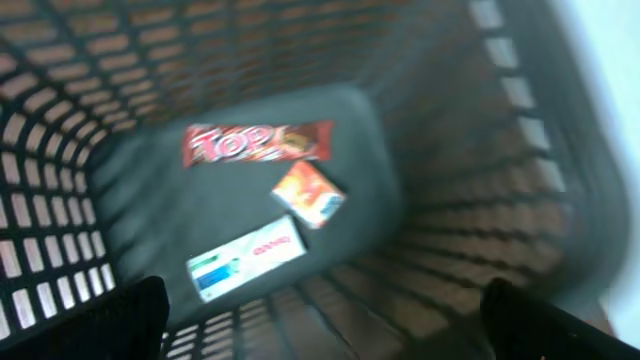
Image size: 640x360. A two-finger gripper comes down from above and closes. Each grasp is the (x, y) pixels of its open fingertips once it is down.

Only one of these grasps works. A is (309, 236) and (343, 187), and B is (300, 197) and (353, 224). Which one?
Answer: A

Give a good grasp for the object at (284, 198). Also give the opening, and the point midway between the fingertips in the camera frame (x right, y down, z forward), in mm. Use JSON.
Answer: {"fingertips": [[289, 222], [324, 170]], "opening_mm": 81, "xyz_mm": [-19, 19, 410]}

